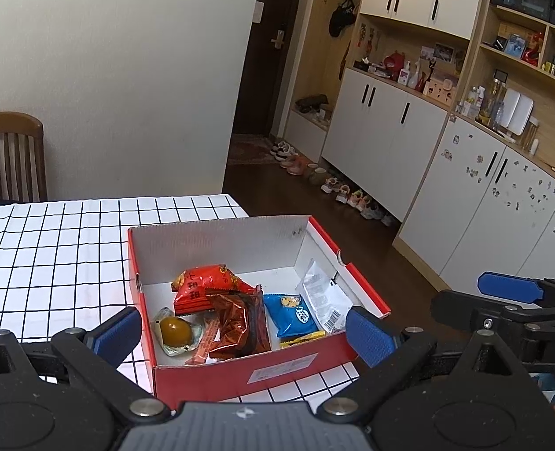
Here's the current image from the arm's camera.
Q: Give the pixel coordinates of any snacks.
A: (244, 312)
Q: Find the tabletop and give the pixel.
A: (5, 254)
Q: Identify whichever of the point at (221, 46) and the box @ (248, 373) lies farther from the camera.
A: point at (221, 46)
